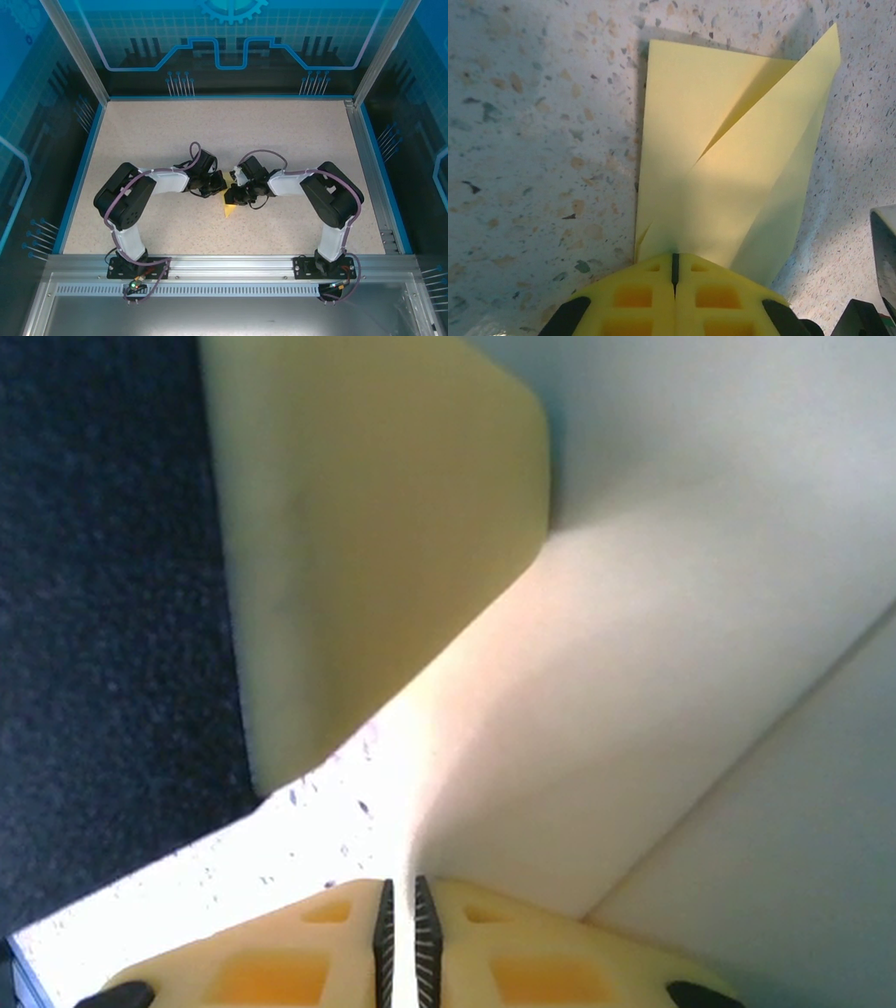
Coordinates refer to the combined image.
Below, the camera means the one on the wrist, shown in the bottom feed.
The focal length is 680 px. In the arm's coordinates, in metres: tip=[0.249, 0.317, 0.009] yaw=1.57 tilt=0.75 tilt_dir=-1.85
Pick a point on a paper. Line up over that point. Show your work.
Paper: pixel (705, 638)
Spot straight below the gripper: (425, 900)
Offset right in the image ~ 0.034 m
Offset up in the image ~ 0.044 m
Image right, in the arm's axes = (cos(yaw), sin(yaw)) = (cos(1.57), sin(1.57)) = (0.001, 1.000)
Image up, in the arm's axes = (-sin(yaw), cos(yaw)) = (-1.000, 0.001)
Move = offset right * image right + offset up * image up = 0.034 * (0.001, 1.000) + 0.044 * (-1.000, 0.001) = (-0.044, 0.034) m
New position = tip + move = (0.249, 0.317) + (-0.044, 0.034) = (0.205, 0.351) m
Distance to move = sqrt((-0.044)**2 + 0.034**2) = 0.056 m
Already lined up (within 0.02 m)? 0.056 >= 0.02, so no
